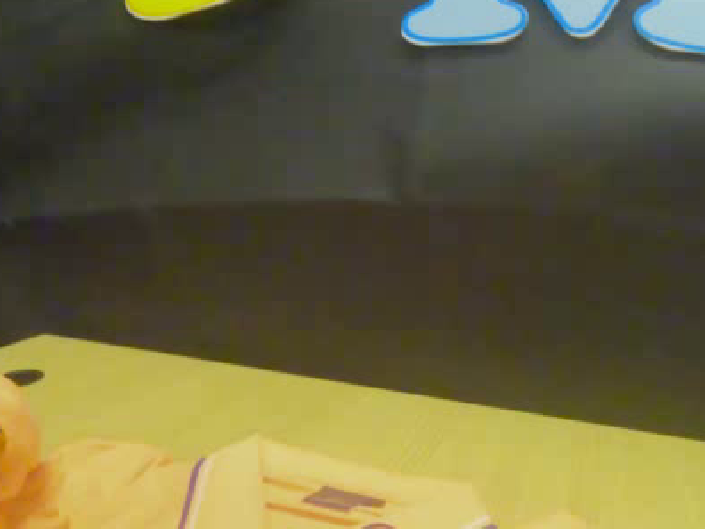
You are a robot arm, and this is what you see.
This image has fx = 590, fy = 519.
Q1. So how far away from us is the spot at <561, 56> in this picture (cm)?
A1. 46

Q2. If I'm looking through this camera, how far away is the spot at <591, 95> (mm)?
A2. 447

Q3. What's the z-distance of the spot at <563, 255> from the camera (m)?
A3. 0.47

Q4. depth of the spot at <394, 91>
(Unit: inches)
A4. 21

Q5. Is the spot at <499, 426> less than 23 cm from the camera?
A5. no

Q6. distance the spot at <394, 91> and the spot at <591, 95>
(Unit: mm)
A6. 180

